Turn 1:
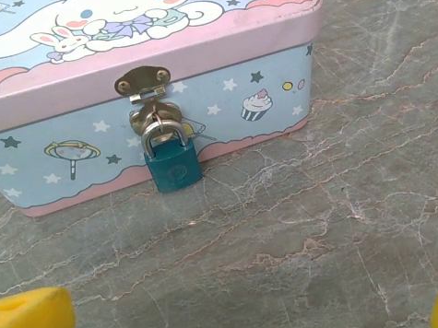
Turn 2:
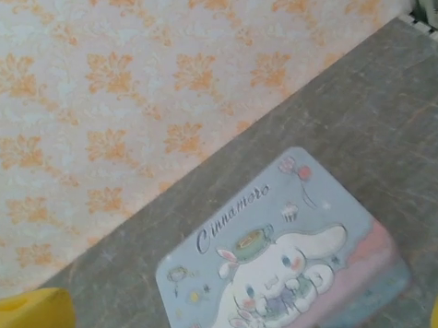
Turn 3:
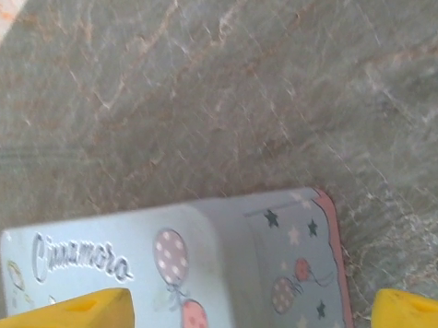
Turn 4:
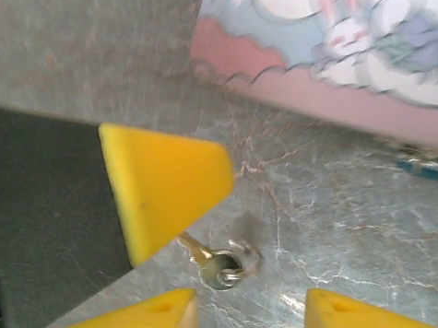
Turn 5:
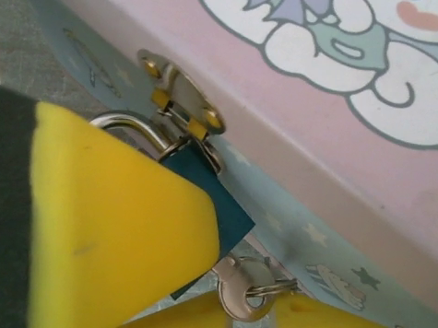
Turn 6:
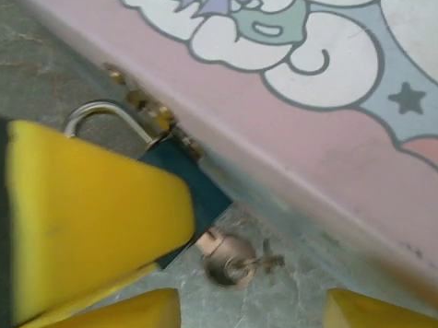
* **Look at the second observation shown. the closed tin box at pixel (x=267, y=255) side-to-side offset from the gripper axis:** right by 1.1 cm
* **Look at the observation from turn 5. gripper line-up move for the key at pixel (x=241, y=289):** left by 0.3 cm, up by 1.4 cm
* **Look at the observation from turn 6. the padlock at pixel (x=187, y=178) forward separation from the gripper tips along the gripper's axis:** 1.2 cm
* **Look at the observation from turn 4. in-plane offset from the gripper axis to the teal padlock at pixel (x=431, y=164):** right by 7.9 cm, up by 0.6 cm
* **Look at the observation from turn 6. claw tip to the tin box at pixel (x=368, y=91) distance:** 6.1 cm
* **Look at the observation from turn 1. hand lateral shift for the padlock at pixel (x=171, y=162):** left by 3.9 cm
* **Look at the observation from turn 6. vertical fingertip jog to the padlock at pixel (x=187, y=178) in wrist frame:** up by 3.1 cm
